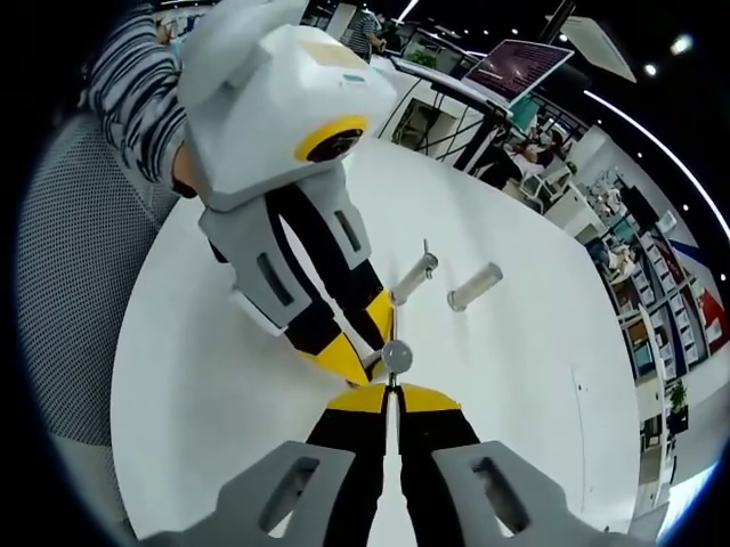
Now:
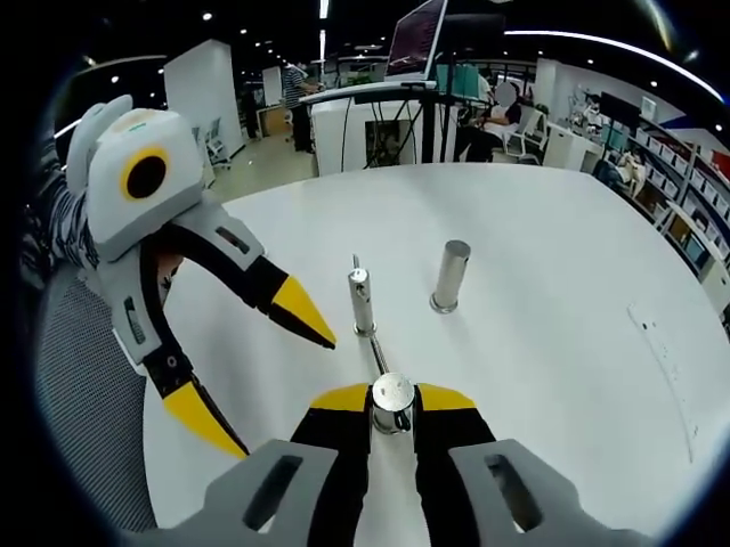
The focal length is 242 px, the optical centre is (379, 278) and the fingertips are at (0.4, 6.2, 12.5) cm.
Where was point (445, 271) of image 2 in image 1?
[475, 281]
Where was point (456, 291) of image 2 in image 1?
[473, 298]
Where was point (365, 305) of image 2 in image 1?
[417, 283]
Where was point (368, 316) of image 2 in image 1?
[411, 291]
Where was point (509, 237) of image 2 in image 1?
[511, 272]
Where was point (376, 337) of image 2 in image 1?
[403, 309]
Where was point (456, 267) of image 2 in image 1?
[487, 282]
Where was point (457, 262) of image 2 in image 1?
[490, 280]
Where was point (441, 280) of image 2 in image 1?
[467, 286]
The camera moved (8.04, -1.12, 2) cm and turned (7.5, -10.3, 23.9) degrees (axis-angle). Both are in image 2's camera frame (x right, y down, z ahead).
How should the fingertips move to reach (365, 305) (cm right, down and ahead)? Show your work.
Same point in image 1: (417, 283)
Lens distortion: small
With the camera's turn undone = (417, 283) rotated by (-7.5, 10.3, -23.9) degrees = (468, 289)
Disparity in x = 468 - 365 = 103 px
Pixels from centre = 468 - 379 = 89 px
Depth = (focal length × move right - pixels from centre × move ahead) / disparity = (242 × 8.04 - 89 × 2) / 103 = (1945.68 - 178) / 103 = 1767.68 / 103 = 17.2 cm
Right of the camera = (x - centre x) × depth / focal length = (365 - 379) × 17.2 / 242 = -1.0 cm
Down from the camera = (y - centre y) × depth / focal length = (305 - 278) × 17.2 / 242 = 1.9 cm
From the fingertips = (right, down, depth) - fingertips = (-1.0, 1.9, 17.2) - (0.4, 6.2, 12.5) = (-1.4, -4.3, 4.7) cm
If I closed now, would that point be between the fingertips? no
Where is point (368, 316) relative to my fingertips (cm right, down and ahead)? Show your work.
Same point in image 1: (411, 291)
Lens distortion: small
With the camera's turn undone = (411, 291) rotated by (-7.5, 10.3, -23.9) degrees = (466, 299)
Disparity in x = 466 - 368 = 98 px
Pixels from centre = 466 - 379 = 87 px
Depth = (focal length × move right - pixels from centre × move ahead) / disparity = (242 × 8.04 - 87 × 2) / 98 = (1945.68 - 174) / 98 = 1771.68 / 98 = 18.1 cm
Right of the camera = (x - centre x) × depth / focal length = (368 - 379) × 18.1 / 242 = -0.8 cm
Down from the camera = (y - centre y) × depth / focal length = (316 - 278) × 18.1 / 242 = 2.8 cm
From the fingertips = (right, down, depth) - fingertips = (-0.8, 2.8, 18.1) - (0.4, 6.2, 12.5) = (-1.2, -3.4, 5.6) cm
If I closed now, would that point be between the fingertips? no
